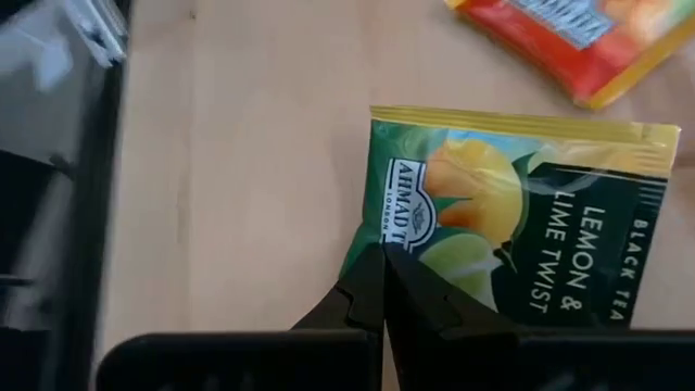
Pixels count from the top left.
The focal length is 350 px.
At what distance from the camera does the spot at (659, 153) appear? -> 7.6 centimetres
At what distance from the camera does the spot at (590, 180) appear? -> 8.0 centimetres
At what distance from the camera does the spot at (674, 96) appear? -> 8.5 centimetres
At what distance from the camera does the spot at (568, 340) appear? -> 3.5 centimetres
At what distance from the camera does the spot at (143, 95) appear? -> 15.6 centimetres
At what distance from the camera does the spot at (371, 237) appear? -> 9.6 centimetres
